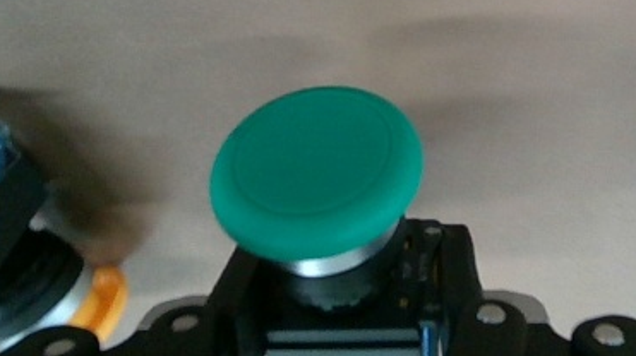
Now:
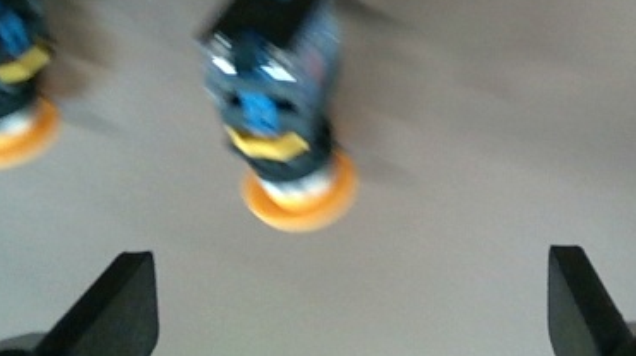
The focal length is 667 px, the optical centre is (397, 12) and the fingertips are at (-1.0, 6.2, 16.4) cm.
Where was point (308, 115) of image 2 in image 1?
out of view
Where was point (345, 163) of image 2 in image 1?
[118, 273]
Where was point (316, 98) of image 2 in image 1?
out of view
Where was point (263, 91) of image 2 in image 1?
out of view
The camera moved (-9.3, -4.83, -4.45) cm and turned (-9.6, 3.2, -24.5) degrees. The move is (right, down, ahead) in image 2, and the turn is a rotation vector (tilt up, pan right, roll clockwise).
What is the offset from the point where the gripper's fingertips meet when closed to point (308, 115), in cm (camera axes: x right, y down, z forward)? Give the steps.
Same point in image 1: out of view, so can't triangulate
Depth ≈ 20.2 cm
Right of the camera = (x - centre x) × depth / focal length = (308 - 397) × 20.2 / 667 = -2.7 cm
Down from the camera = (y - centre y) × depth / focal length = (115 - 12) × 20.2 / 667 = 3.1 cm
From the fingertips = (right, down, depth) - fingertips = (-2.7, 3.1, 20.2) - (-1.0, 6.2, 16.4) = (-1.7, -3.1, 3.8) cm
Between the fingers? no
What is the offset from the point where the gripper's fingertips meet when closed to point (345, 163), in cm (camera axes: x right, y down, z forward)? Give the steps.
Same point in image 1: (118, 273)
Lens distortion: small
With the camera's turn undone = (118, 273) rotated by (9.6, -3.2, 24.5) degrees = (24, 16)
Disparity in x = 24 - 345 = -321 px
Pixels from centre = 24 - 397 = -373 px
Depth = (focal length × move right - pixels from centre × move ahead) / disparity = (667 × (-9.3) - (-373) × (-4.45)) / (-321) = (-6203.1 - 1659.85) / (-321) = -7862.95 / (-321) = 24.5 cm
Right of the camera = (x - centre x) × depth / focal length = (345 - 397) × 24.5 / 667 = -1.9 cm
Down from the camera = (y - centre y) × depth / focal length = (163 - 12) × 24.5 / 667 = 5.5 cm
From the fingertips = (right, down, depth) - fingertips = (-1.9, 5.5, 24.5) - (-1.0, 6.2, 16.4) = (-0.9, -0.7, 8.1) cm
Between the fingers? no
